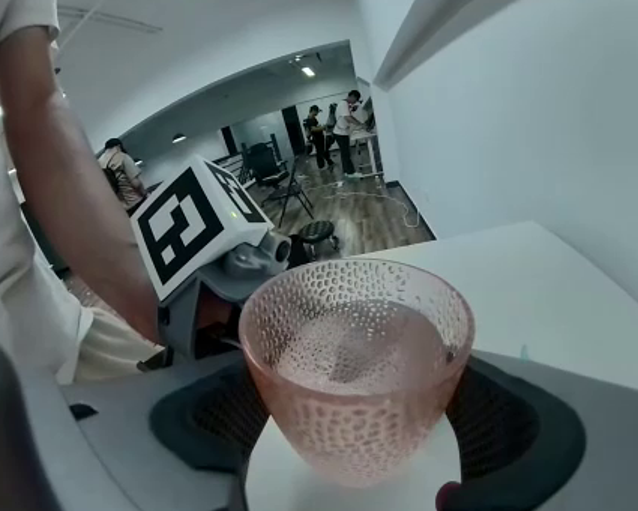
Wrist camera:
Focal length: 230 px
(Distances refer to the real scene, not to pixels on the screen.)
point (491,409) distance from point (442,314) = 4.2cm
point (407,130) behind point (352,344) (depth) = 178.3cm
point (442,314) or point (433,65) farther away = point (433,65)
measured depth of point (234,59) = 252.4cm
deeper of point (491,409) and point (255,74) = point (255,74)
